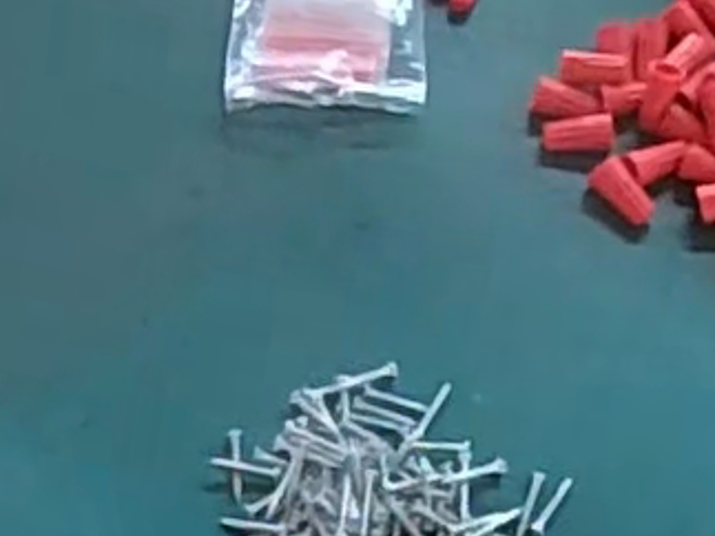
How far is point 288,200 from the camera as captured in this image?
45.0 centimetres

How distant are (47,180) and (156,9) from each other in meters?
0.074

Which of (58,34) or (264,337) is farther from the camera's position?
(58,34)

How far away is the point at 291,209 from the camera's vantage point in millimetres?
449

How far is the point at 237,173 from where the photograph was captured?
45.4cm

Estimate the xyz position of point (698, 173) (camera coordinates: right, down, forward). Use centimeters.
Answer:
(11.0, -3.0, 44.7)

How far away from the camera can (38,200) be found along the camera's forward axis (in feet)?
1.480

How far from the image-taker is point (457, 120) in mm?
462

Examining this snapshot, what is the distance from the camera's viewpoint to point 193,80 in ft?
1.535

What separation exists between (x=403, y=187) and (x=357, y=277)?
0.037 metres

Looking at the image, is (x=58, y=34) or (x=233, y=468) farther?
(x=58, y=34)

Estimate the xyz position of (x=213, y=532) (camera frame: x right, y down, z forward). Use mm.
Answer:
(-42, 77, 399)

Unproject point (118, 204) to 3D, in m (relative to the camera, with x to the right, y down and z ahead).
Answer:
(-0.078, -0.020, 0.449)

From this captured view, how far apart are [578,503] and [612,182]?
108 millimetres

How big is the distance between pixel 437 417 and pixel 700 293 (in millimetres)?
96

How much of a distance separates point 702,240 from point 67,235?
20.4cm

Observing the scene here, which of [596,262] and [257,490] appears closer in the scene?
[257,490]

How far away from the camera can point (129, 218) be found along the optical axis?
1.465 ft

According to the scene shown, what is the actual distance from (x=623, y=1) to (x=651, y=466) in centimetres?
17.4

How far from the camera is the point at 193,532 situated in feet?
1.312

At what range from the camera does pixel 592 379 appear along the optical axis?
0.426 meters
